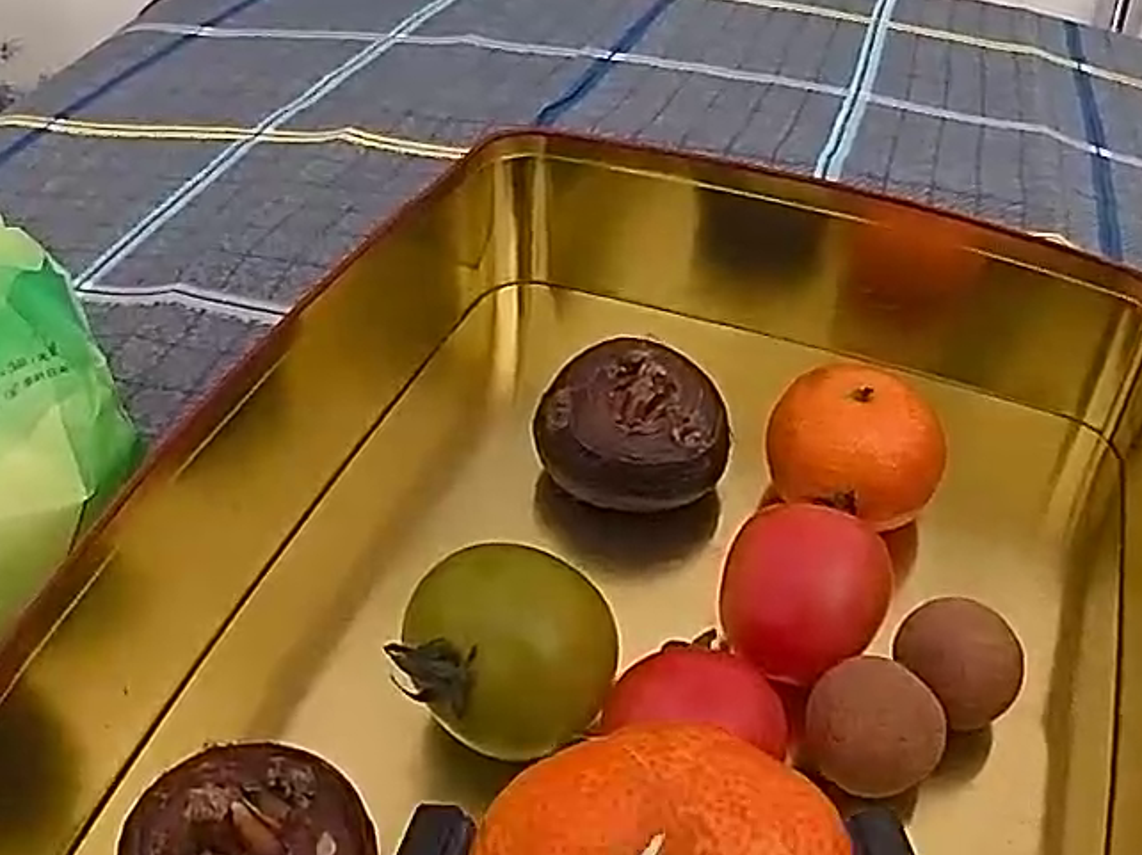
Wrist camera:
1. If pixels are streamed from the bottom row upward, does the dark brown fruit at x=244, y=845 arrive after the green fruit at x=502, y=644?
no
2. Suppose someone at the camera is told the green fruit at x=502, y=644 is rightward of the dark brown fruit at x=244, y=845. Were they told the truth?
yes
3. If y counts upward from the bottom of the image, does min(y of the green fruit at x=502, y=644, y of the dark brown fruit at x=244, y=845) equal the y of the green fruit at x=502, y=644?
no
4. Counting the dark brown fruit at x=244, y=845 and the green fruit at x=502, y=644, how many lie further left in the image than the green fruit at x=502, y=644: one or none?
one
